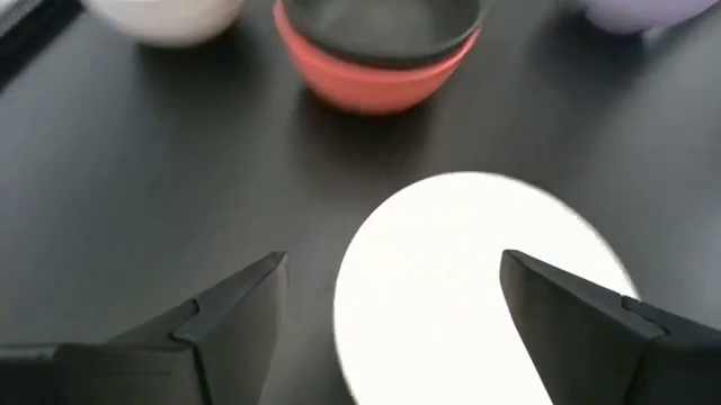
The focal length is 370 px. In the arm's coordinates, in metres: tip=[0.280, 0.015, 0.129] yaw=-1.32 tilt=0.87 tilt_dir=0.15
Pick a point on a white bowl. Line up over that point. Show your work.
White bowl: at (446, 225)
Going straight down, the gripper lands at: (364, 328)
Error right in the image ≈ 0.051 m
Error up in the image ≈ 0.061 m
Image right, in the arm's axes = (cos(yaw), sin(yaw)) = (cos(-1.32), sin(-1.32)) = (0.248, -0.969)
Image up, in the arm's axes = (-sin(yaw), cos(yaw)) = (0.969, 0.248)
Move = error right × image right + error up × image up = 0.051 × (0.248, -0.969) + 0.061 × (0.969, 0.248) = (0.072, -0.034) m
New position = tip + move = (0.280, 0.015) + (0.072, -0.034) = (0.352, -0.019) m
Length of the move = √(0.072² + (-0.034)²) = 0.080 m
Lined up already (within 0.02 m)? 0.080 ≥ 0.02, so no
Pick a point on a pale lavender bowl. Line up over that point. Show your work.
Pale lavender bowl: at (620, 16)
Going straight down, the gripper lands at: (364, 328)
Error right in the image ≈ 0.263 m
Error up in the image ≈ 0.308 m
Image right, in the arm's axes = (cos(yaw), sin(yaw)) = (cos(-1.32), sin(-1.32)) = (0.248, -0.969)
Image up, in the arm's axes = (-sin(yaw), cos(yaw)) = (0.969, 0.248)
Move = error right × image right + error up × image up = 0.263 × (0.248, -0.969) + 0.308 × (0.969, 0.248) = (0.364, -0.178) m
New position = tip + move = (0.280, 0.015) + (0.364, -0.178) = (0.644, -0.163) m
Length of the move = √(0.364² + (-0.178)²) = 0.405 m
Lined up already (within 0.02 m)? 0.405 ≥ 0.02, so no
